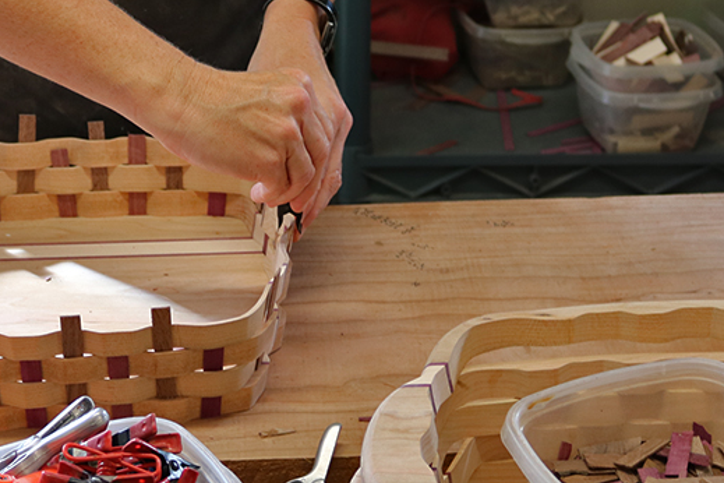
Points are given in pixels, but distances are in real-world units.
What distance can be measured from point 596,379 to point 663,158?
5.56 feet

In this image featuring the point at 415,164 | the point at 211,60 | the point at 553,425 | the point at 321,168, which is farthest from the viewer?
the point at 415,164

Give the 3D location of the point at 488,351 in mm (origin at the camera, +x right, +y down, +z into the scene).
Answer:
(86, 75, 906)

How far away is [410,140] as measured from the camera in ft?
8.42

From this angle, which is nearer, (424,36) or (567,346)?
(567,346)

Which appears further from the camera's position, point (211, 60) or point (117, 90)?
point (211, 60)

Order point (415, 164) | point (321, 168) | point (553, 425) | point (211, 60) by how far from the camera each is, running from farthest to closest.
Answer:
point (415, 164) → point (211, 60) → point (321, 168) → point (553, 425)

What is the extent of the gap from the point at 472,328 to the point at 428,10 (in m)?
1.89

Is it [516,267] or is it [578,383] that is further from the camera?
[516,267]

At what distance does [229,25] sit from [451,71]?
4.69 feet

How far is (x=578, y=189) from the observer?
258 centimetres

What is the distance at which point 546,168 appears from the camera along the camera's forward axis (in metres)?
2.50

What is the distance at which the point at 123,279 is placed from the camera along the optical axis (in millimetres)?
1077

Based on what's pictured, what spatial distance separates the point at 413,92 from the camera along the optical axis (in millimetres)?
2721

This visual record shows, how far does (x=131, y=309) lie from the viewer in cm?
103

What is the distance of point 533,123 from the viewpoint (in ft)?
8.55

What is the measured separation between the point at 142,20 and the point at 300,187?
15.0 inches

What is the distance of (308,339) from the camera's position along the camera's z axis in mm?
1062

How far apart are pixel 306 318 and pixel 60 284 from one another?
8.1 inches

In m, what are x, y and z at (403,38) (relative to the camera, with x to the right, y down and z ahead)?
(0.09, -0.42, 2.68)

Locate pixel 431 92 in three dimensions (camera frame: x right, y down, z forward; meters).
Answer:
(0.14, -0.31, 2.71)

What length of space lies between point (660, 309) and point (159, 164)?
1.53 ft

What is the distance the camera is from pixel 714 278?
1.18 metres
